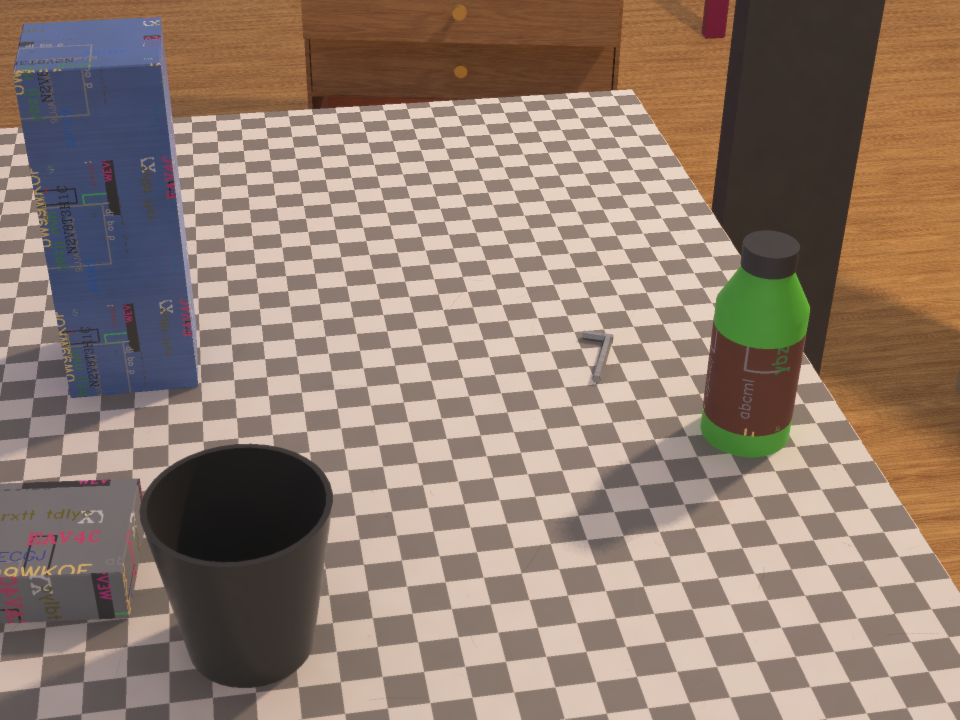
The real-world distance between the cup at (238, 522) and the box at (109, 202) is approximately twenty-one centimetres.
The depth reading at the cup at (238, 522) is seventy centimetres.
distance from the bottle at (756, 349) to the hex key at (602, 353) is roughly fourteen centimetres
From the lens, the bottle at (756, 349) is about seventy-eight centimetres away.
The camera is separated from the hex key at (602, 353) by ninety centimetres.
